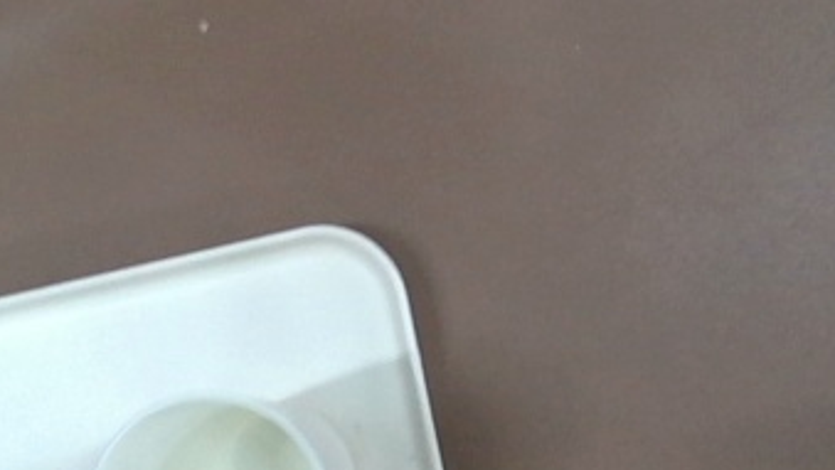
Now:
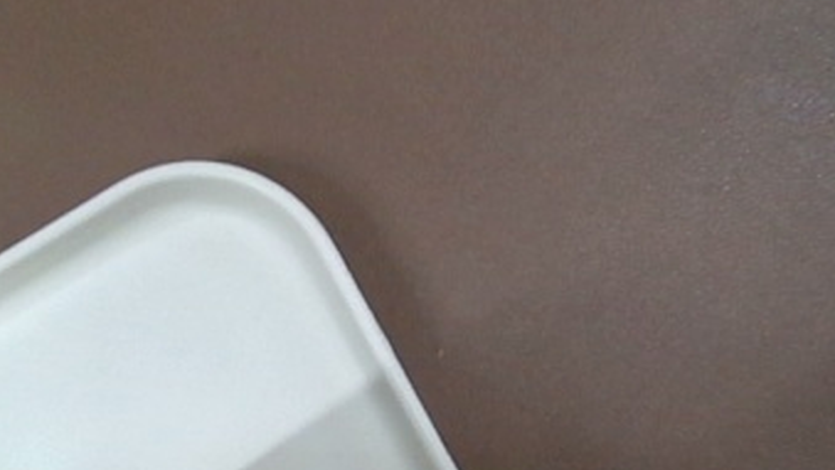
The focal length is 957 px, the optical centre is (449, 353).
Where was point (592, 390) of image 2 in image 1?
[516, 403]
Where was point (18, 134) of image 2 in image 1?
[247, 170]
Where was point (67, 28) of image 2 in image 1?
[290, 120]
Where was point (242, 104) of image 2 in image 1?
[374, 193]
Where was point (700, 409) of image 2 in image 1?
[569, 430]
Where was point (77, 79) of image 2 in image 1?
[288, 150]
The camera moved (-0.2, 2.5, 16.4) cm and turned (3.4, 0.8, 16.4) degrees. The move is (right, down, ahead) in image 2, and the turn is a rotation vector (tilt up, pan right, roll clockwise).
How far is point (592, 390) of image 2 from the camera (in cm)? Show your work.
Match in image 1: (516, 403)
Lens distortion: small
Corrected for the turn = (516, 403) rotated by (-3.4, -0.8, -16.4) degrees = (523, 440)
Disparity in x = 523 - 592 = -69 px
Pixels from centre = 523 - 449 = 74 px
Depth = (focal length × move right - pixels from centre × move ahead) / disparity = (957 × (-0.2) - 74 × 16.4) / (-69) = (-191.4 - 1213.6) / (-69) = -1405 / (-69) = 20.4 cm
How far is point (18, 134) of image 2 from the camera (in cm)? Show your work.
Match in image 1: (247, 170)
Lens distortion: small
Corrected for the turn = (247, 170) rotated by (-3.4, -0.8, -16.4) degrees = (199, 293)
Disparity in x = 199 - 18 = 181 px
Pixels from centre = 199 - 449 = -250 px
Depth = (focal length × move right - pixels from centre × move ahead) / disparity = (957 × (-0.2) - (-250) × 16.4) / 181 = (-191.4 - (-4100)) / 181 = 3908.6 / 181 = 21.6 cm
